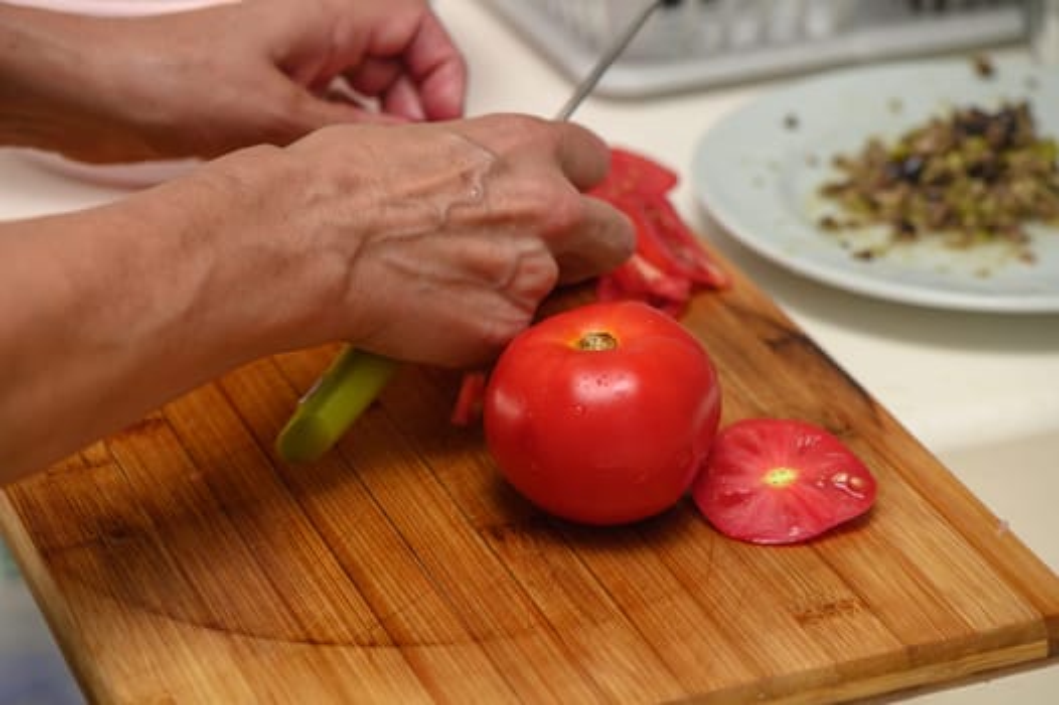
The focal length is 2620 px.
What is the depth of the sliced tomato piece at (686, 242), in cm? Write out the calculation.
Edge pixels: (646, 195), (715, 289)
Real size ≈ 4.6 cm
Apparent size = √((715 − 646)² + (289 − 195)²) = 117 px
Depth = focal length × real size ÷ apparent size = 2620 × 4.6 ÷ 117 = 103.0 cm
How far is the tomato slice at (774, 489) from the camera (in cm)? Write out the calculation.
Edge pixels: (693, 485), (877, 486)
Real size ≈ 6.3 cm
Apparent size = √((877 − 693)² + (486 − 485)²) = 184 px
Depth = focal length × real size ÷ apparent size = 2620 × 6.3 ÷ 184 = 89.7 cm
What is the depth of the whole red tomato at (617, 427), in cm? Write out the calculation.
Edge pixels: (482, 409), (721, 409)
Real size ≈ 7.8 cm
Apparent size = 721 − 482 = 239 px
Depth = focal length × real size ÷ apparent size = 2620 × 7.8 ÷ 239 = 85.5 cm
